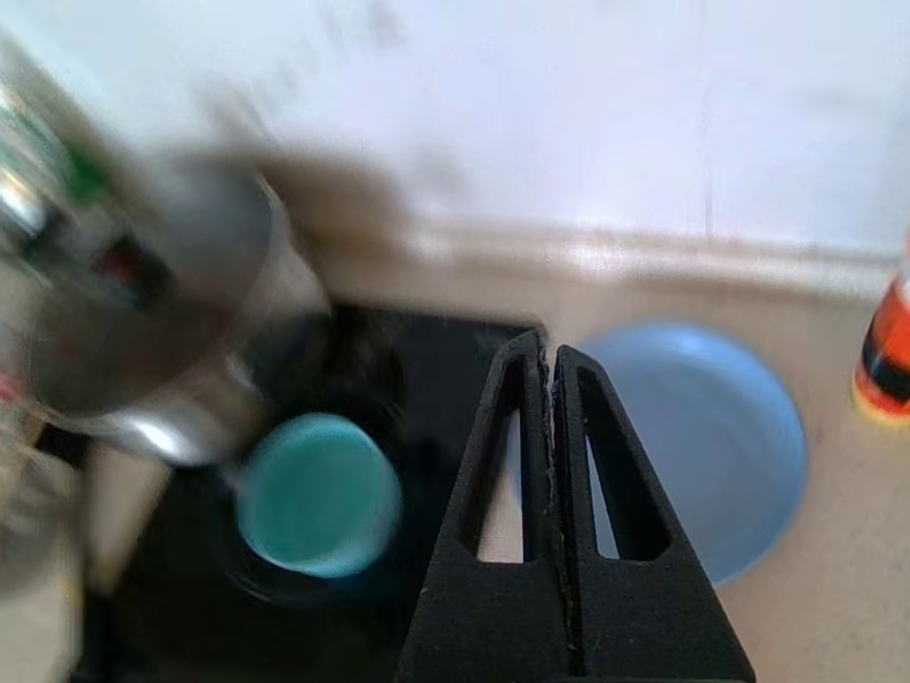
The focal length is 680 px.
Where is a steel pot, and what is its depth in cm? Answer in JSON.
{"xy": [116, 284], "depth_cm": 55.2}
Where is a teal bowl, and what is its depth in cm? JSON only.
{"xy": [319, 495], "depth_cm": 53.7}
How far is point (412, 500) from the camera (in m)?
0.520
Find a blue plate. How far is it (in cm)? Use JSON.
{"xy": [716, 446], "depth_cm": 47.6}
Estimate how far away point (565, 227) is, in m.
0.558
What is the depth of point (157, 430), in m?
0.507
